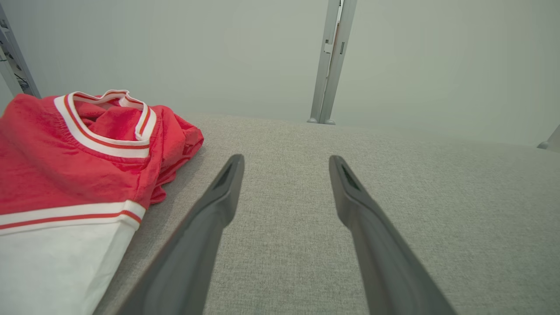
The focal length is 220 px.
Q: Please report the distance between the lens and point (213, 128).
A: 389 millimeters.
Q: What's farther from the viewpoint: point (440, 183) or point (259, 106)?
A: Point (259, 106).
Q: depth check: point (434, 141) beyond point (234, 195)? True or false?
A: True.
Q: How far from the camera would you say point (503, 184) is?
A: 309 millimeters.
